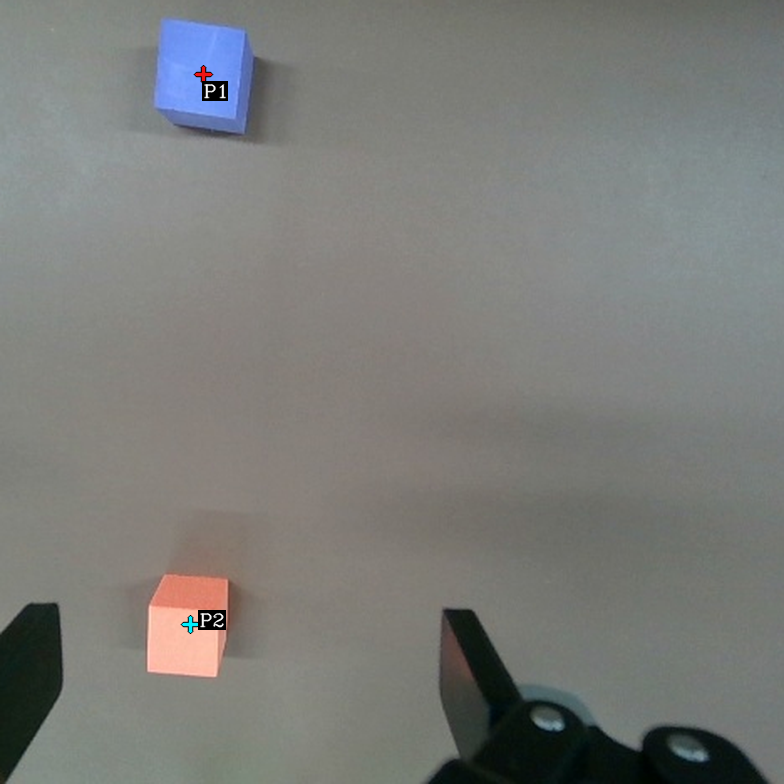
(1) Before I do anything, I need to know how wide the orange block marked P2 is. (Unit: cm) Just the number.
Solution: 6.6
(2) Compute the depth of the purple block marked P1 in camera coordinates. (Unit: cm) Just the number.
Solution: 45.4
